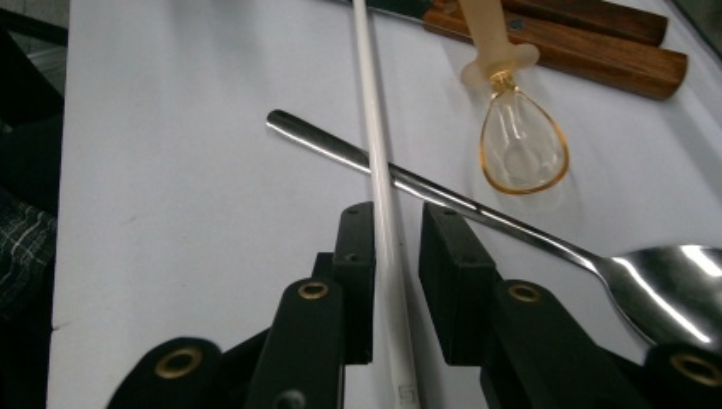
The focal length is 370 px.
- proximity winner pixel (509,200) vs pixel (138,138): pixel (509,200)
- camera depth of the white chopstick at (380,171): 13.6 cm
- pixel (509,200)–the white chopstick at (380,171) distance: 4.7 cm
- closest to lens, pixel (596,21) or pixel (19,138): pixel (596,21)
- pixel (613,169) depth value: 12.9 cm
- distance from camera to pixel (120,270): 13.6 cm
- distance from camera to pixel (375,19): 16.7 cm
